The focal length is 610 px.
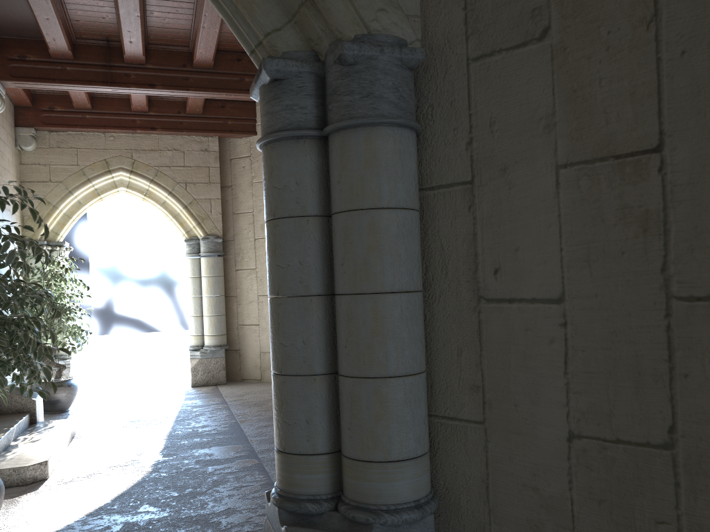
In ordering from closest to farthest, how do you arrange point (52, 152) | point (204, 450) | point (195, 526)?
point (195, 526) < point (204, 450) < point (52, 152)

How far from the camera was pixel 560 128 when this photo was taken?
154cm

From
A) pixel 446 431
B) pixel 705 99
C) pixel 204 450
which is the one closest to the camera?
pixel 705 99

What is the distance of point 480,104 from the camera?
1698 mm

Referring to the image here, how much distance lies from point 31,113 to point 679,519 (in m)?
7.07

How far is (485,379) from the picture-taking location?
1721 millimetres

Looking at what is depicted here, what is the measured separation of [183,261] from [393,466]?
7776 mm

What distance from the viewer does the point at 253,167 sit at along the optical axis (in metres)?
7.31

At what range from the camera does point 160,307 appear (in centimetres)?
885

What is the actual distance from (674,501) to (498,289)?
2.14ft

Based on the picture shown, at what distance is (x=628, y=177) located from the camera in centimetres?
143

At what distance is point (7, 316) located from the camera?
282 cm

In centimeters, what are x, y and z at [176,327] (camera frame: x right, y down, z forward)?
(-259, 48, 892)

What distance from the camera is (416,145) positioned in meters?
1.77

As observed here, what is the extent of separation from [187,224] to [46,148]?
1680 millimetres

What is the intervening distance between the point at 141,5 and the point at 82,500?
3.37 m

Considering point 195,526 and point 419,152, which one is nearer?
point 419,152

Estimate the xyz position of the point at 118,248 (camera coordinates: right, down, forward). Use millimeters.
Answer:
(-3338, -655, 8685)

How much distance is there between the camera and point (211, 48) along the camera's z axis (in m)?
5.20

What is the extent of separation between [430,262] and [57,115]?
618 centimetres

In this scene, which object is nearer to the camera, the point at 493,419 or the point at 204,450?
the point at 493,419

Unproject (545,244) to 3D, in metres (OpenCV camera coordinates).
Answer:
(0.49, -0.13, 1.58)

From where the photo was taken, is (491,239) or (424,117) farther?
(424,117)
